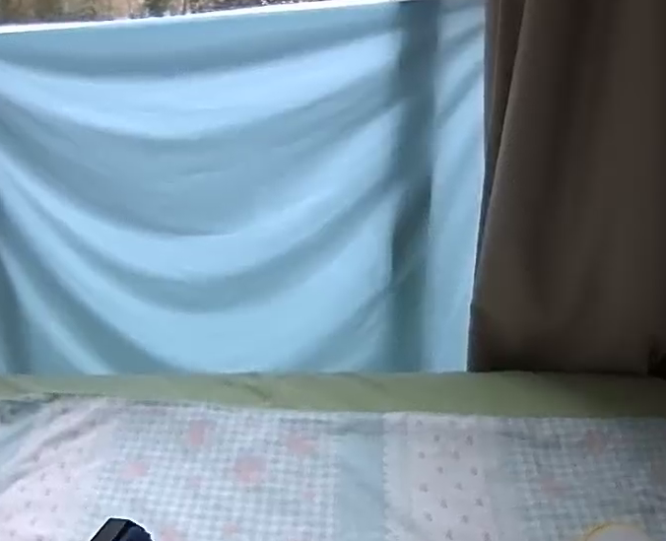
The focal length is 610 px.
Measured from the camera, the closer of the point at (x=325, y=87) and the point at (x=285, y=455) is the point at (x=285, y=455).
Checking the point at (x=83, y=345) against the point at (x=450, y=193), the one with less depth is the point at (x=450, y=193).
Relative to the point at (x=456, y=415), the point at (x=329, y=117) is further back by 0.17 metres.
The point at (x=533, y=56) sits 0.79 metres from the camera.
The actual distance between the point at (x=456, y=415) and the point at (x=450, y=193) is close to 0.43 metres.
